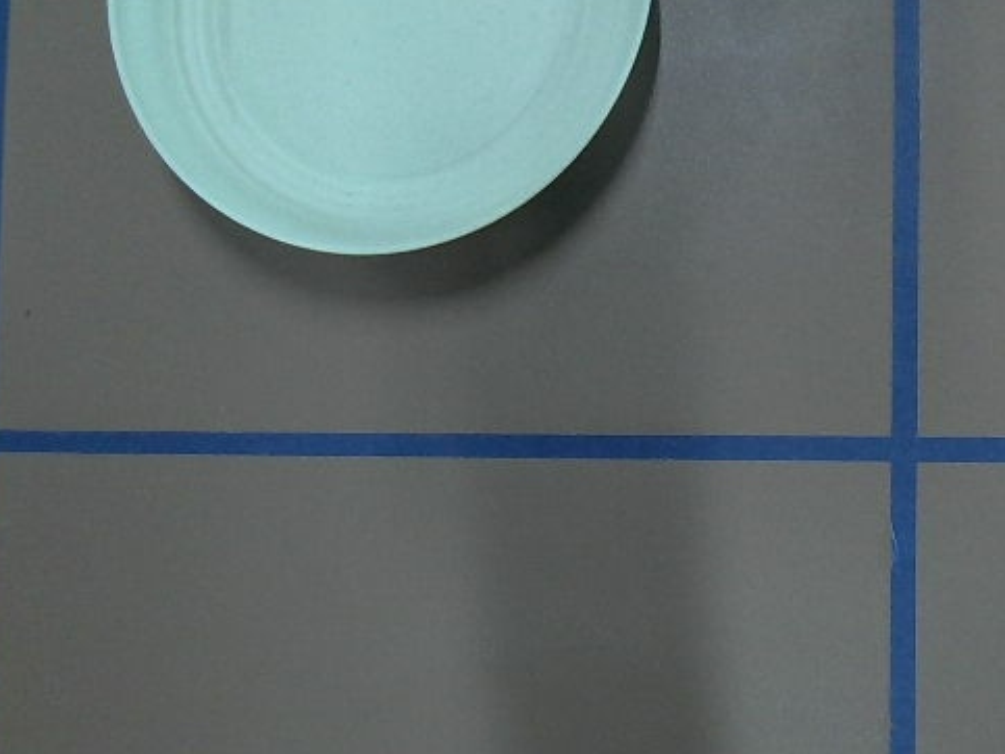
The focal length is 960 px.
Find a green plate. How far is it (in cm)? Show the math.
Pixel: (363, 88)
Edge pixels: (125, 88), (621, 88)
Size in the image = 621 − 125 = 496 px
Physical size ≈ 20.7 cm
Depth = focal length × physical size ÷ size in the image = 960 × 20.7 ÷ 496 = 40.1 cm
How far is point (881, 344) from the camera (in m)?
0.387
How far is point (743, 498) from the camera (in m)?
0.392
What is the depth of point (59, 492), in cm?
42.8
